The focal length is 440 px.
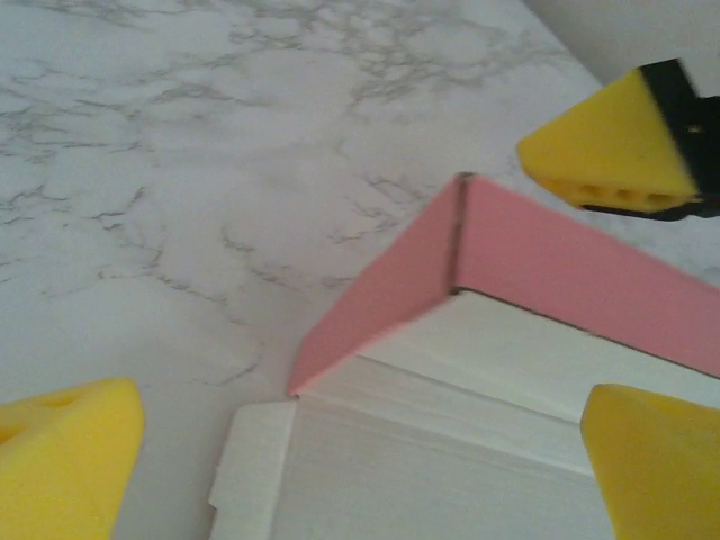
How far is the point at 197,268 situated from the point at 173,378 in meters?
0.051

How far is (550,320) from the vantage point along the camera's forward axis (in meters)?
0.085

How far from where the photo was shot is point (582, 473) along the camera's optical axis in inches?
8.85

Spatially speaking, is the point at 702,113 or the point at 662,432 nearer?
the point at 662,432

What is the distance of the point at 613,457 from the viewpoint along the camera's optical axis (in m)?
0.084

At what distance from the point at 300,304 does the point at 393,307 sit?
118 millimetres

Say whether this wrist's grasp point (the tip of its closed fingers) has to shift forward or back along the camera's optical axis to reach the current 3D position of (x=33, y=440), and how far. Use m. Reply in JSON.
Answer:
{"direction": "back", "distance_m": 0.029}

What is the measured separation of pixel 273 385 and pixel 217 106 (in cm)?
16.6

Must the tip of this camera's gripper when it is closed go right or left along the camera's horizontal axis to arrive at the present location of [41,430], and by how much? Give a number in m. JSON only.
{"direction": "left", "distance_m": 0.051}

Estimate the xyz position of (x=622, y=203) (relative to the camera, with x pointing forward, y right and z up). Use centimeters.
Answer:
(17.3, 10.5, 2.6)

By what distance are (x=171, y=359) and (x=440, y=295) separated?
13.4 cm

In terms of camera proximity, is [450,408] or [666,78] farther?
[450,408]

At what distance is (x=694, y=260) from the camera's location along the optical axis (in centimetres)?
39.1

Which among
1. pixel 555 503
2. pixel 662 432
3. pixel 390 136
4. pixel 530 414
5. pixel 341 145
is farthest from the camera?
pixel 390 136

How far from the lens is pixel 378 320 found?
0.104 meters

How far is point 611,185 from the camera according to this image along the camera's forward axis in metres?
0.163

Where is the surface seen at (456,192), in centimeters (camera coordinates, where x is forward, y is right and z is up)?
(8.8, 2.0, 1.5)

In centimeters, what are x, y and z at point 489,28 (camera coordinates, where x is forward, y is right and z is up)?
(47.8, 14.4, 26.2)

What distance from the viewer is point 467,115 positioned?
36.2 centimetres

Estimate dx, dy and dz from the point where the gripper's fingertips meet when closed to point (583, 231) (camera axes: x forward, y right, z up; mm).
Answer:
(3, 49, 38)

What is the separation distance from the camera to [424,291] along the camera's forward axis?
85mm

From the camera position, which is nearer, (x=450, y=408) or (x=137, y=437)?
(x=137, y=437)

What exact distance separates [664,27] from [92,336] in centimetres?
65.0

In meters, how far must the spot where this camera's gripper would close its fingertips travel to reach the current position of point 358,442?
0.102

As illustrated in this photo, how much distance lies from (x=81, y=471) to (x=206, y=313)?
0.116 meters

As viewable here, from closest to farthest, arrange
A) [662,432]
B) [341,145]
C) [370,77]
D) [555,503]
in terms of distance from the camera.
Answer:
[662,432]
[555,503]
[341,145]
[370,77]

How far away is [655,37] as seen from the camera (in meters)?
0.519
